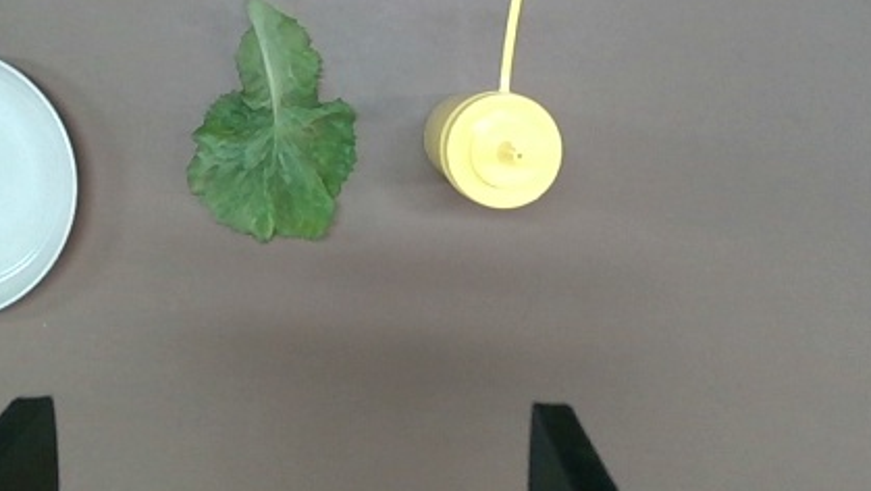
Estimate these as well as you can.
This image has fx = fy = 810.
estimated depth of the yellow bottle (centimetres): 41.9
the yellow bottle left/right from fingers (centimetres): right by 8.7
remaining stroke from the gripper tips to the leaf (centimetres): 41.7
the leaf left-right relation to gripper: left
